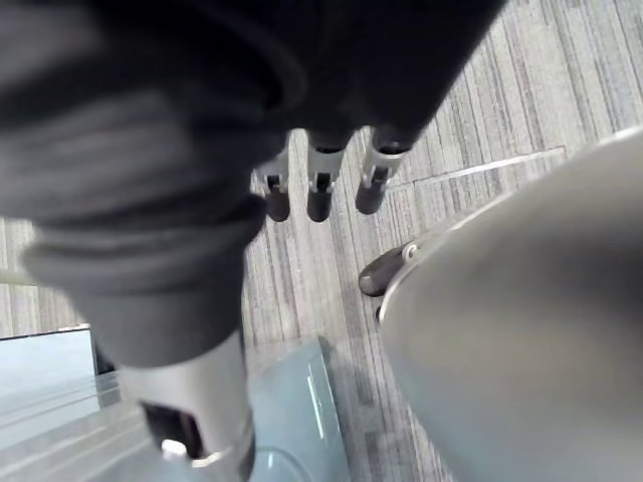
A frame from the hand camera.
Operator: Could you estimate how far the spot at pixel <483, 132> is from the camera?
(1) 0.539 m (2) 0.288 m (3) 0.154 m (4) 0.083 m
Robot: (1) 0.539 m
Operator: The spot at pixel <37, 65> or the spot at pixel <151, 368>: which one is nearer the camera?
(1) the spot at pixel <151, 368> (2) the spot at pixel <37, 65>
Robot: (2) the spot at pixel <37, 65>
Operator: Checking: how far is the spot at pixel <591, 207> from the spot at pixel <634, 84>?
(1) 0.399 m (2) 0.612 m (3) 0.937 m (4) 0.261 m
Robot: (2) 0.612 m
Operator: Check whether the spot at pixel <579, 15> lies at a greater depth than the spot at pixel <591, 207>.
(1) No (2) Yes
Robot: (2) Yes
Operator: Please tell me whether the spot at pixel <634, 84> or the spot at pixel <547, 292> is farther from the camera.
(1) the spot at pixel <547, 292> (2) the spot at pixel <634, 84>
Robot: (2) the spot at pixel <634, 84>
